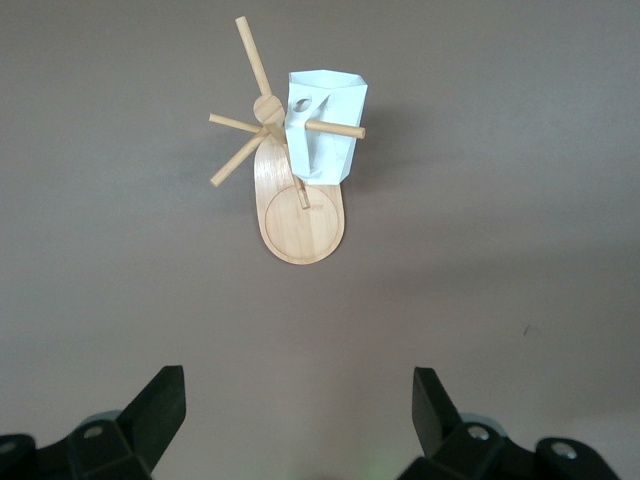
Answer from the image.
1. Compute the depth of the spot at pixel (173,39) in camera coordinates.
59.9 cm
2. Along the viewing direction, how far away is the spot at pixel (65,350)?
66.5 cm
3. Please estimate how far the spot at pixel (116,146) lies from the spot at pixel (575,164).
74.4 cm
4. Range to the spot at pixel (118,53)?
60.1 cm
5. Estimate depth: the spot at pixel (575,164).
62.5 cm
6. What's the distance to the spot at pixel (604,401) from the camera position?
67.8 cm
